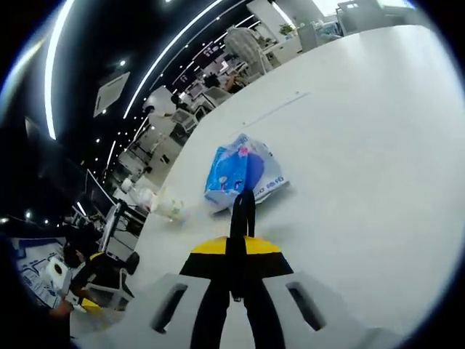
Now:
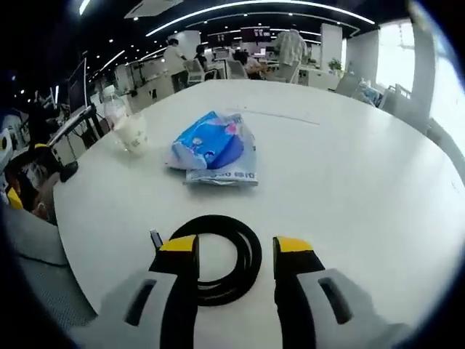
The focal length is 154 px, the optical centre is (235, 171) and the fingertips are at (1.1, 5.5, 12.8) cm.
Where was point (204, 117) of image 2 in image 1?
[216, 156]
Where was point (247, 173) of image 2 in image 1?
[276, 179]
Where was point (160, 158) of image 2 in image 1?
[201, 211]
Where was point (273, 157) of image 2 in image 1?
[290, 150]
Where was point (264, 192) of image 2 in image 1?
[298, 186]
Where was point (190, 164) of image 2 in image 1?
[228, 201]
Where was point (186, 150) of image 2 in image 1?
[218, 192]
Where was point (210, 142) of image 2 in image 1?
[233, 173]
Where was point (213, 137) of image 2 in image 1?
[233, 168]
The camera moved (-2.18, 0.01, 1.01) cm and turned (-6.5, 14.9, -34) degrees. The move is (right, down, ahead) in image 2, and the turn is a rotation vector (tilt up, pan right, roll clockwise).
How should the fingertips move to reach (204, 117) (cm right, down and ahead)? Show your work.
Match in image 1: (216, 156)
Lens distortion: too large to triangulate
Depth ≈ 28.7 cm
Right of the camera ≈ -6.1 cm
Down from the camera ≈ -10.7 cm
Offset = (right, down, depth) - fingertips = (-6.1, -10.7, 28.7) - (1.1, 5.5, 12.8) = (-7.2, -16.2, 15.9) cm
If I closed now, would that point be between the fingertips? no
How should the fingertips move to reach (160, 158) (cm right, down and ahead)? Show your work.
Match in image 1: (201, 211)
Lens distortion: too large to triangulate
Depth ≈ 29.1 cm
Right of the camera ≈ -15.6 cm
Down from the camera ≈ -2.8 cm
Offset = (right, down, depth) - fingertips = (-15.6, -2.8, 29.1) - (1.1, 5.5, 12.8) = (-16.7, -8.3, 16.3) cm
If I closed now, would that point be between the fingertips? no
